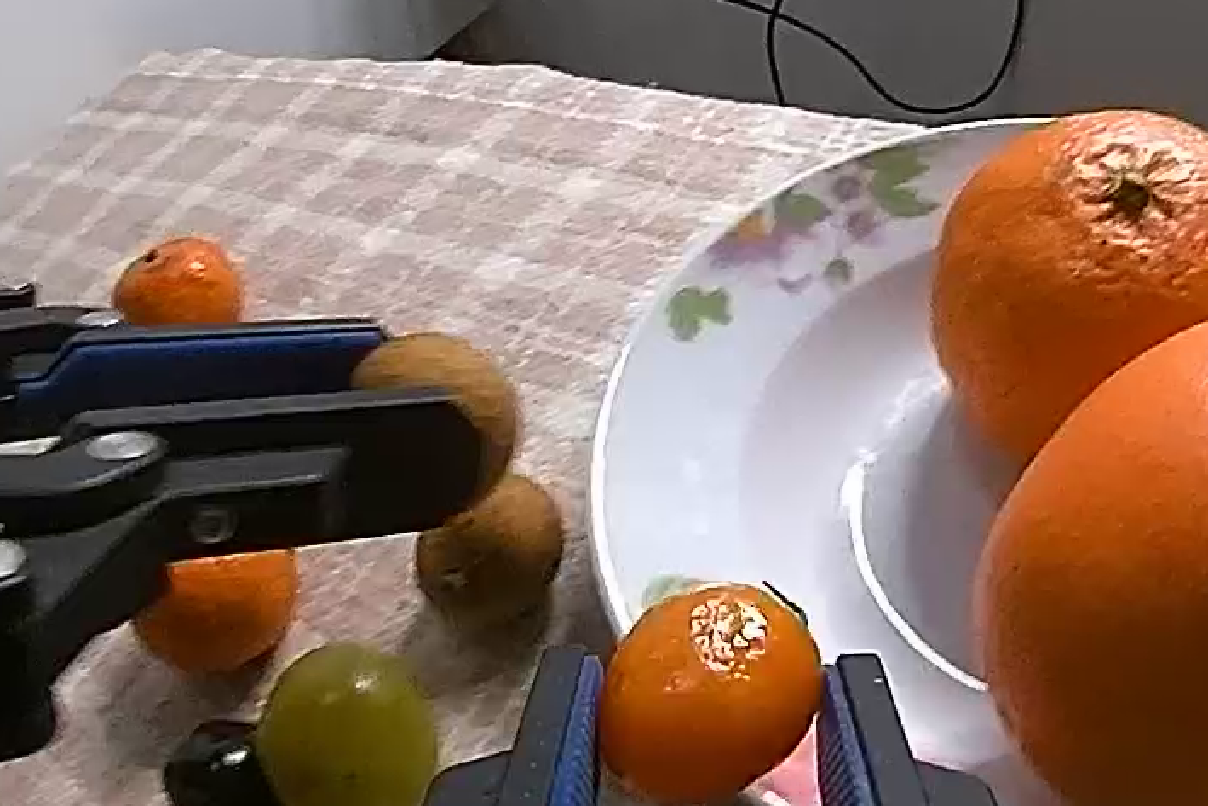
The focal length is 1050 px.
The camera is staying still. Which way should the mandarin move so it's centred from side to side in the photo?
right
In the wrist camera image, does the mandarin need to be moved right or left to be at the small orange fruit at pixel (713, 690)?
right
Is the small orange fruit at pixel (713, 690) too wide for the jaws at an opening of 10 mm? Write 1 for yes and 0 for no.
1
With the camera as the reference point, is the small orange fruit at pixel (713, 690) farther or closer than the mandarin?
closer
